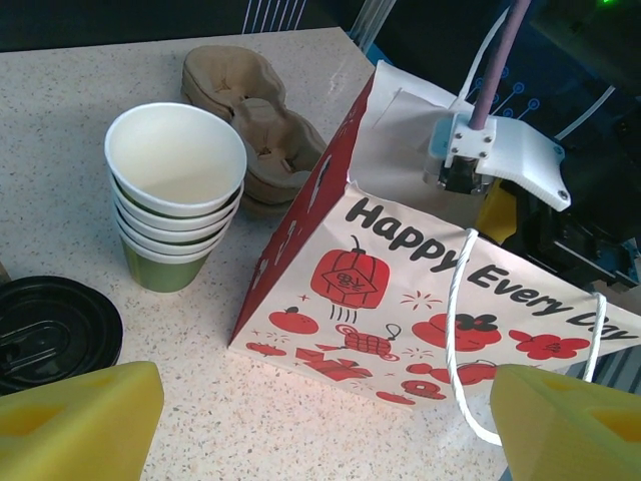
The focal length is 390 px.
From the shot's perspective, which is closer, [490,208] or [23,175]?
[490,208]

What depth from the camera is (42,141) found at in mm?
407

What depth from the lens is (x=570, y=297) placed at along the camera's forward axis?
0.200 m

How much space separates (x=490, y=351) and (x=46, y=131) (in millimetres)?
477

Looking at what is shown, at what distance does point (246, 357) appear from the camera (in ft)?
1.247

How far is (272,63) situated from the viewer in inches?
24.58

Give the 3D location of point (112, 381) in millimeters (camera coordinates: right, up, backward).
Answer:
(-42, -29, -78)

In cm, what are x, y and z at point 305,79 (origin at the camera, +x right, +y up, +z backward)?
(-2.4, 26.2, -63.6)

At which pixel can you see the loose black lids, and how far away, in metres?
[50, 332], 0.286 metres

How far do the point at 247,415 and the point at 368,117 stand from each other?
0.278 m

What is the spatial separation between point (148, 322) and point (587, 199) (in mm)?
353

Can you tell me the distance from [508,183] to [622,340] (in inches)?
4.49

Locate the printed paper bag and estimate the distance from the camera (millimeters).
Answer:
(421,291), 226 millimeters

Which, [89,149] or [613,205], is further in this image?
[89,149]

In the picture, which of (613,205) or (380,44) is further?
(380,44)

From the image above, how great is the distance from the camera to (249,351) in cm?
37.1

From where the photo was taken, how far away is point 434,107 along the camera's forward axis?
0.776 feet

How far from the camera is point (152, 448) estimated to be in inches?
12.39

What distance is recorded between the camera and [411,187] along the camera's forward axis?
0.287 m
